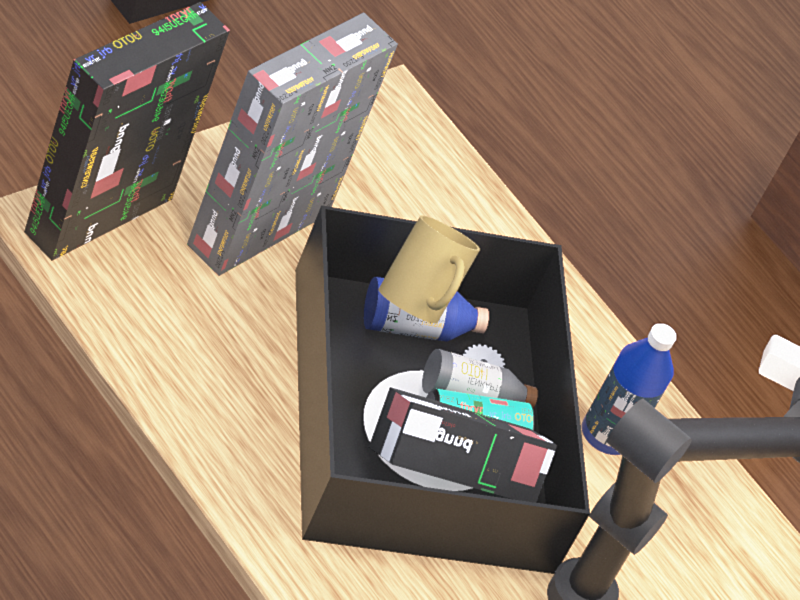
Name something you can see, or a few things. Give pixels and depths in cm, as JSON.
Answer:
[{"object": "mug", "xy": [428, 269], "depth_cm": 323.5}]

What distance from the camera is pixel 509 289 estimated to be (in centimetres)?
342.7

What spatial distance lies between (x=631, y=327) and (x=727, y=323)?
0.186 m

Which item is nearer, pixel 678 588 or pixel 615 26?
pixel 678 588

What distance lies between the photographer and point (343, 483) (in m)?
3.054

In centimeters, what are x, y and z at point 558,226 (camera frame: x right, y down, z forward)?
(27.5, -12.7, 485.5)

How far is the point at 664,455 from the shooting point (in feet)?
9.224

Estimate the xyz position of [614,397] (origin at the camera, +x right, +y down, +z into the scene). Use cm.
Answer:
(25.1, 11.4, 328.2)

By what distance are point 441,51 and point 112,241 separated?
1.812 metres

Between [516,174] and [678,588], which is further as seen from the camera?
[516,174]

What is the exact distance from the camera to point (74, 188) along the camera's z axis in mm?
3195

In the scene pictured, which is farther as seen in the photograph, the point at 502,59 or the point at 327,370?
the point at 502,59

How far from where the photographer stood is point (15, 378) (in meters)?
4.299

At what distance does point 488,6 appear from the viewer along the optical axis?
16.974 feet

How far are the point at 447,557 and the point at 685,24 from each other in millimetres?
2335

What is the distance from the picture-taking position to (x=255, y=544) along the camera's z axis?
3108 millimetres

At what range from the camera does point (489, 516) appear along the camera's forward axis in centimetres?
311.3

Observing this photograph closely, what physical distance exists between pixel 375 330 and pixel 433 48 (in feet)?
5.844
